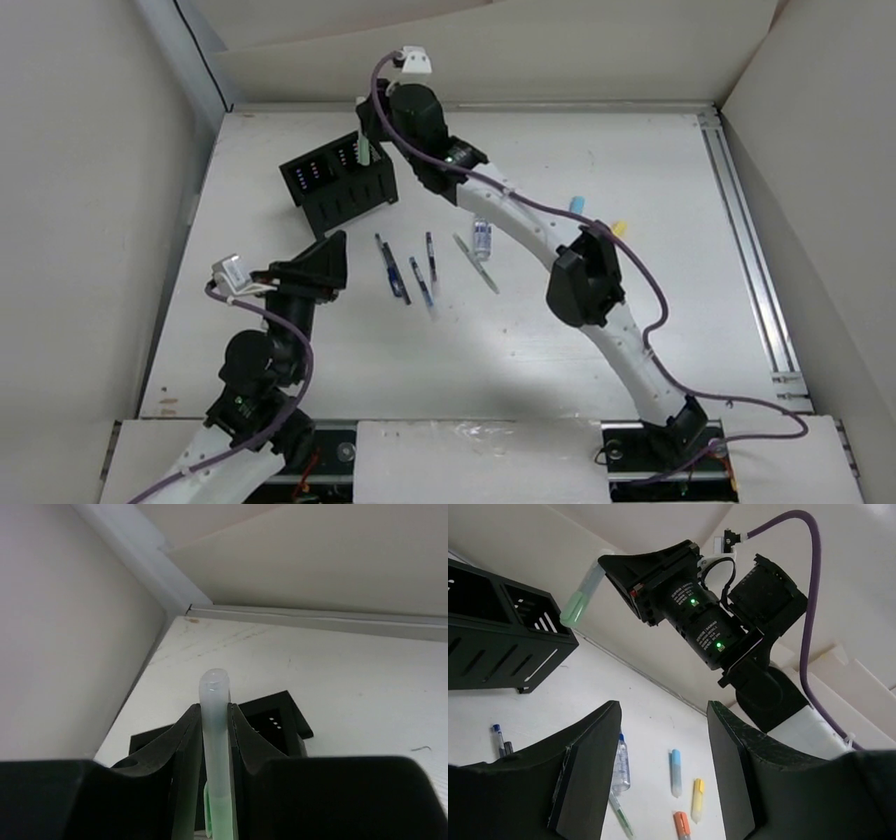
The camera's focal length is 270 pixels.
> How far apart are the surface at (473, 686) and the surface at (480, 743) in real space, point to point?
7.2 centimetres.
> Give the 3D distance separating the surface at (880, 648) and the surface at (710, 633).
89.4 centimetres.
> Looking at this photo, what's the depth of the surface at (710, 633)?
28.9 centimetres.
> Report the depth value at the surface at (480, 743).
33.8 centimetres.
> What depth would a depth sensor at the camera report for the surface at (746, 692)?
27.7 centimetres.
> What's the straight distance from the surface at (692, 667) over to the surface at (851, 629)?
50.2 centimetres.
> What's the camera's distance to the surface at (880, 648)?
90.3 centimetres.
